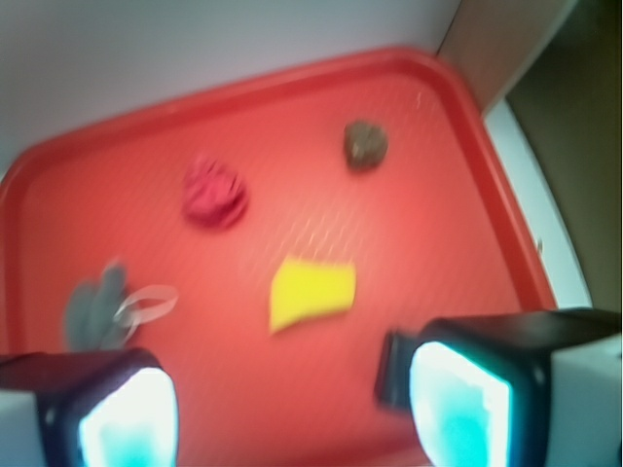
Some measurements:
Camera distance of pixel (334, 59) in mm? Just the number. 262
Estimate the distance that separates pixel (227, 28) and pixel (561, 175). (in mm) Just the number. 273
When you look at this picture and think about how far things are from the camera, which would you say is nearer, pixel (551, 207) or pixel (333, 447)? pixel (333, 447)
distance camera pixel (116, 226)
(in mm) Just the number. 248
